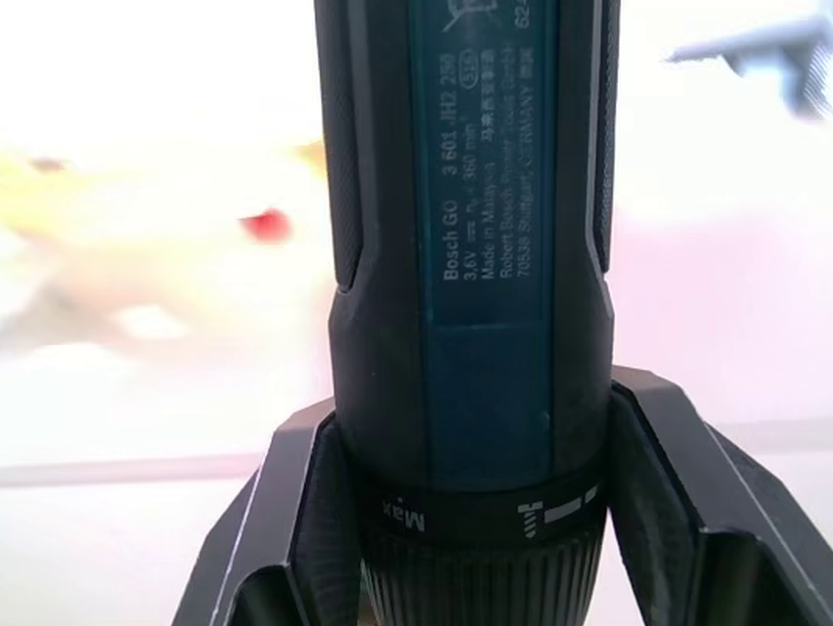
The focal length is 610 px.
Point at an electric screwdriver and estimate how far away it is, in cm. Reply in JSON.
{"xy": [468, 103], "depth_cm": 6.0}
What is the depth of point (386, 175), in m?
0.063
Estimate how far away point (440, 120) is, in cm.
6.1
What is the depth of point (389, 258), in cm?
6.6
